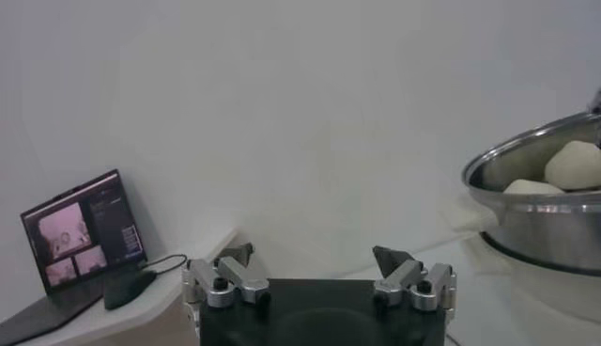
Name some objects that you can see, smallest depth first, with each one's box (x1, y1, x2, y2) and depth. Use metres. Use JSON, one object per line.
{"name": "metal steamer pot", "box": [462, 107, 601, 276], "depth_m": 0.265}
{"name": "white steamed bun", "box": [503, 180, 563, 195], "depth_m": 0.357}
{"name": "white steamed bun", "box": [545, 141, 601, 190], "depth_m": 0.388}
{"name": "black computer mouse", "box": [104, 270, 157, 310], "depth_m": 0.544}
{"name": "black laptop", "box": [0, 170, 146, 346], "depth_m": 0.837}

